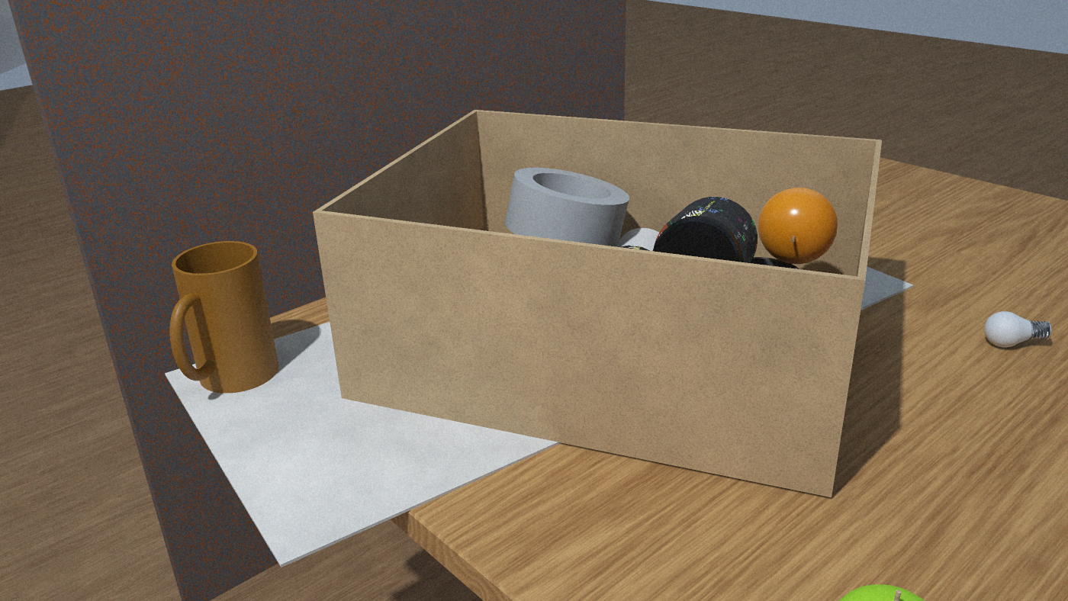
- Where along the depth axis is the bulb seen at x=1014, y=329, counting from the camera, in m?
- 0.78m
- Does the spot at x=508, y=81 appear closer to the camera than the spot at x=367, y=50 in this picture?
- No
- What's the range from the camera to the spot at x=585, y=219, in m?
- 0.80m
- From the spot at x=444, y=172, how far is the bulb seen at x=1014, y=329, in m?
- 0.54m
